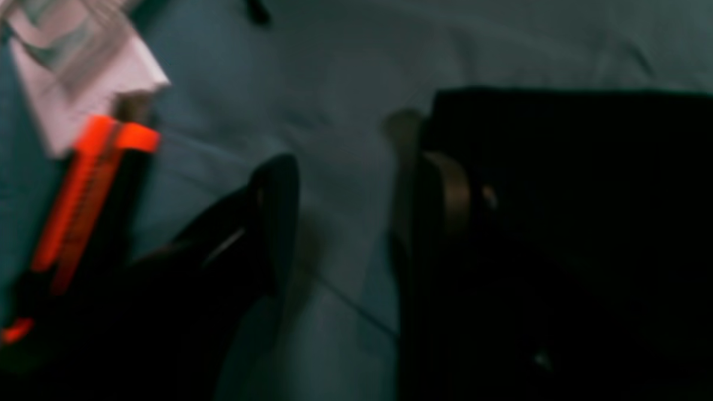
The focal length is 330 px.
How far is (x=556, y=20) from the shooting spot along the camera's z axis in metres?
0.147

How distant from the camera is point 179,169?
0.548ft

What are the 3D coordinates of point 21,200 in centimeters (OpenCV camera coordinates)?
(-18.2, 0.0, 18.1)

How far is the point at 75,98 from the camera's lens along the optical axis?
7.22 inches

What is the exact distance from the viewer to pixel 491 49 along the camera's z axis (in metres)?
0.150

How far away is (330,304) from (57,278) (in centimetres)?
12.2

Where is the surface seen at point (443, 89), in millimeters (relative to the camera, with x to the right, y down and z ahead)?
(40, -51, 151)

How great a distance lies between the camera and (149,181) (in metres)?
0.169

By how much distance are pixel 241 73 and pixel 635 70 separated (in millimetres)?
184

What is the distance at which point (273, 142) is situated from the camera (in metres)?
0.160

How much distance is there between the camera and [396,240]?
5.65 inches

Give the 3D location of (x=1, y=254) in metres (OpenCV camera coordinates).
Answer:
(-0.191, 0.029, 0.178)

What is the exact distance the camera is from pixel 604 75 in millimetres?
139

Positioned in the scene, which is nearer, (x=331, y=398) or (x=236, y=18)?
(x=331, y=398)

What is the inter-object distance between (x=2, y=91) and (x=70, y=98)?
53 millimetres

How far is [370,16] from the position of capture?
16.3 cm

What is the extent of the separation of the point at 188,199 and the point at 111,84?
0.266 feet

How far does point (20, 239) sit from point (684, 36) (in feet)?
1.112

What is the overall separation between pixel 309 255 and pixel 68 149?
0.474 feet

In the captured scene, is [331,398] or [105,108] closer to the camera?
[331,398]
